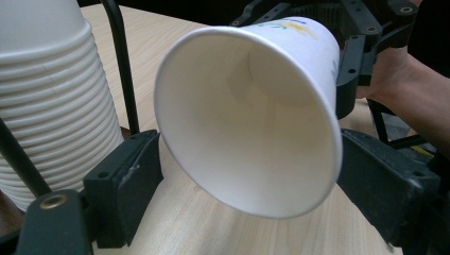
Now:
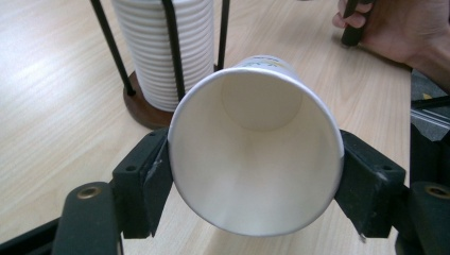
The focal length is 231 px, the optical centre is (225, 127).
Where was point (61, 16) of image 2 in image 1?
out of view
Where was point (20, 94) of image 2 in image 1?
out of view
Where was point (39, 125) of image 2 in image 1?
out of view
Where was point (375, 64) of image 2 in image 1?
hidden
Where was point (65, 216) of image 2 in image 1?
on the gripper
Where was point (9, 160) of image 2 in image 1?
out of view
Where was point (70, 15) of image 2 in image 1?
out of view
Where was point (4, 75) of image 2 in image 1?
out of view
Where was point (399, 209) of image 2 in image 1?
on the gripper
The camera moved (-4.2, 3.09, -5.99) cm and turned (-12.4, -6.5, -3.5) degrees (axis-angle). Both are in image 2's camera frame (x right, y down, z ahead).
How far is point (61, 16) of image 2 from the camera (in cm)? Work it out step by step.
Same point in image 1: out of view, so can't triangulate
Depth by eye ≈ 32.3 cm
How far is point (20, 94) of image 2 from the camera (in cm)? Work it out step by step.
Same point in image 1: out of view, so can't triangulate
Depth by eye ≈ 23.1 cm
